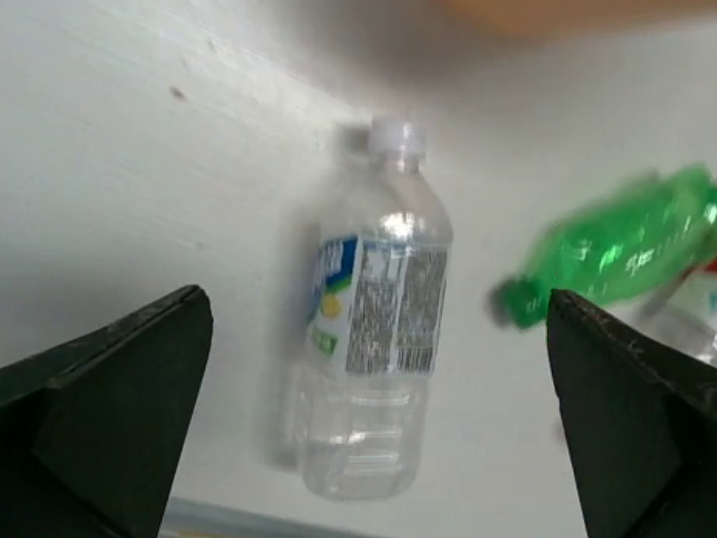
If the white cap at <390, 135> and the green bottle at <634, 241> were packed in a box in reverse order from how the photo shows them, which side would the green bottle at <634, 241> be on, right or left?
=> left
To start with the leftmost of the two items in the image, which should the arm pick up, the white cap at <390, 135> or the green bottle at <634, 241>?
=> the white cap
